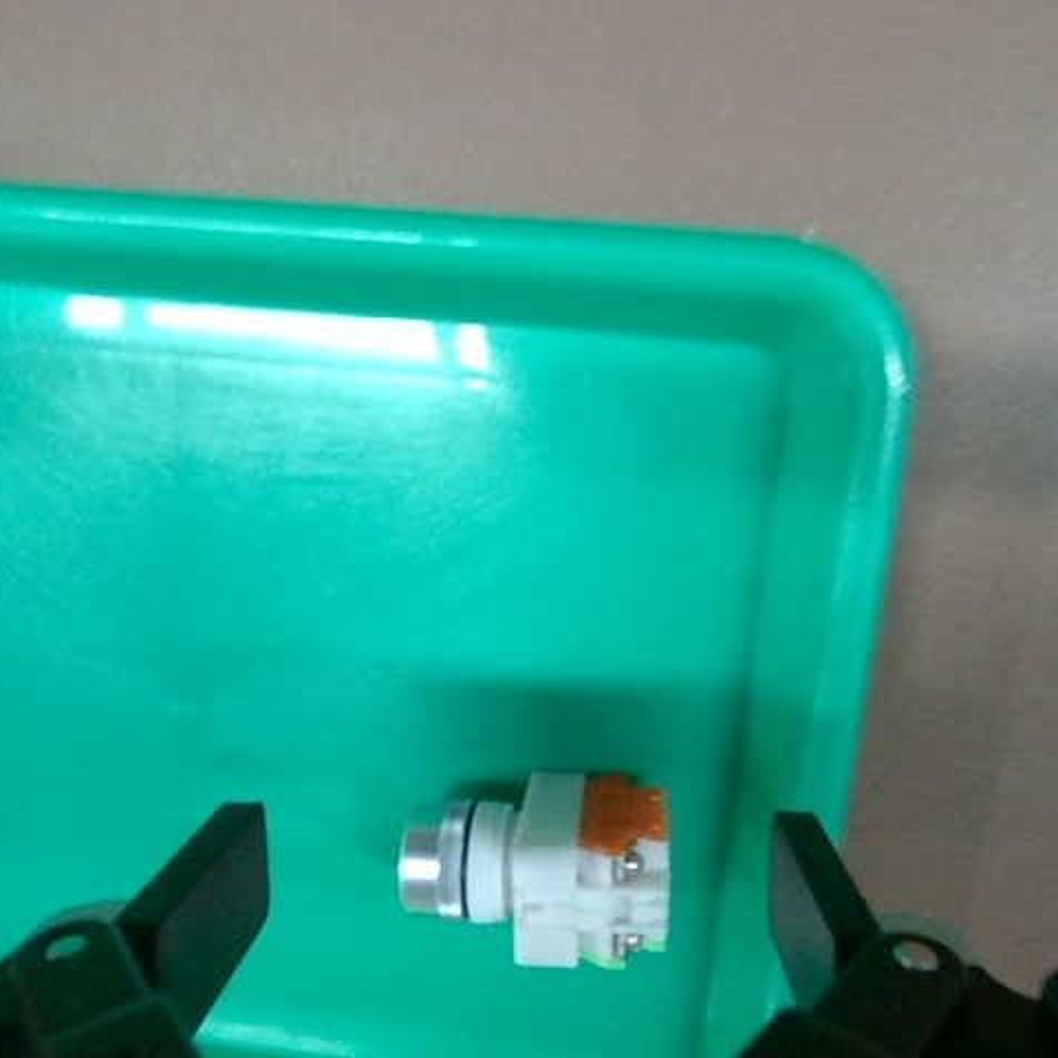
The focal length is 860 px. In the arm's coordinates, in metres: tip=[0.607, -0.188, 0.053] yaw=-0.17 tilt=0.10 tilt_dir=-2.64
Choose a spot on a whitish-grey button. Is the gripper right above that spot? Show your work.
Whitish-grey button: at (547, 867)
Spot straight below the gripper: (550, 746)
Gap right in the picture ≈ 0.002 m
Gap up in the picture ≈ -0.014 m
Picture right, in the arm's axes = (cos(yaw), sin(yaw)) = (cos(-0.17), sin(-0.17)) = (0.986, -0.169)
Picture up, in the arm's axes = (-sin(yaw), cos(yaw)) = (0.169, 0.986)
Move = gap right × picture right + gap up × picture up = 0.002 × (0.986, -0.169) + (-0.014) × (0.169, 0.986) = (0.000, -0.014) m
Target = tip + move = (0.607, -0.188) + (0.000, -0.014) = (0.607, -0.202) m
Distance to move = √(0.000² + (-0.014)²) = 0.014 m
Lined up (within 0.02 m)? 0.014 < 0.02, so yes
